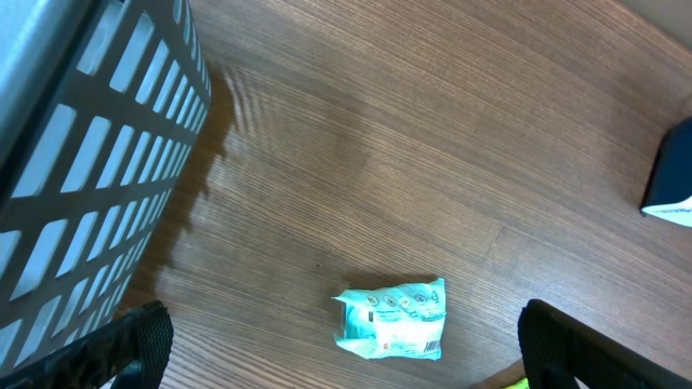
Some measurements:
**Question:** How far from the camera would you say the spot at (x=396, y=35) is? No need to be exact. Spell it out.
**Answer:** Fourteen inches.

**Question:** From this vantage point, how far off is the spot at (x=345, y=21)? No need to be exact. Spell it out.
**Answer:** Thirteen inches.

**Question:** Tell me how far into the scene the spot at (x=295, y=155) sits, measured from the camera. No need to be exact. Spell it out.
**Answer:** Thirteen inches.

